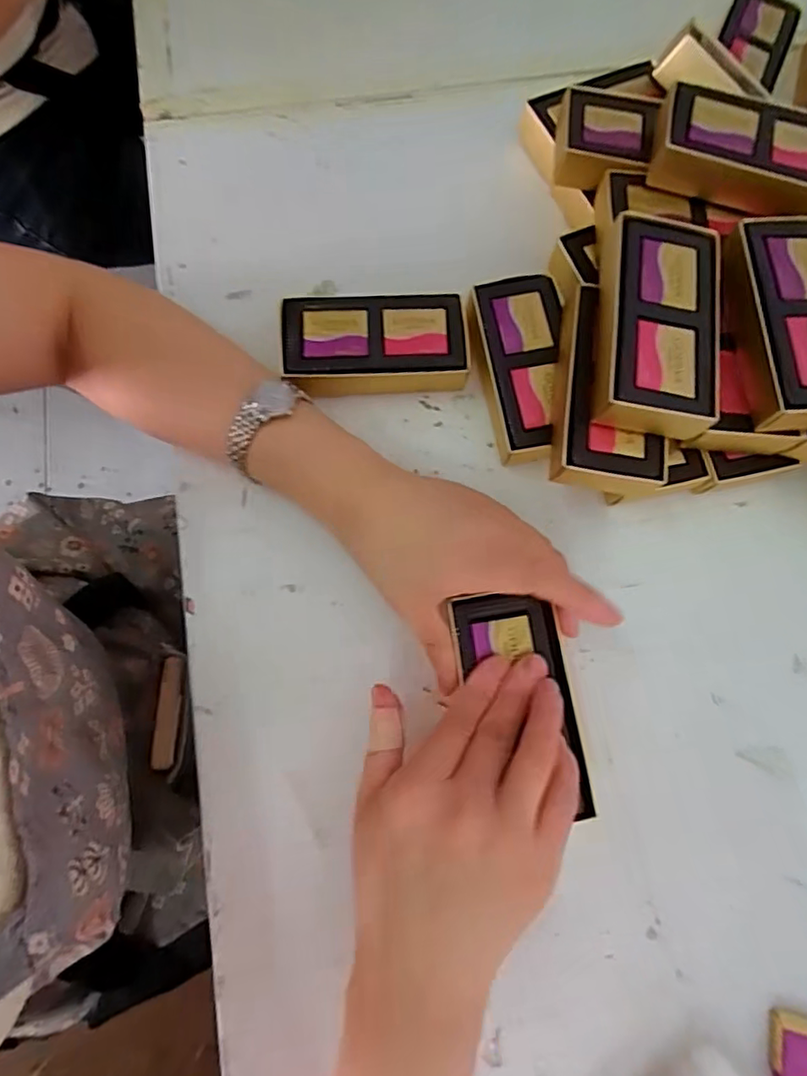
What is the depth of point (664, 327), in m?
0.296
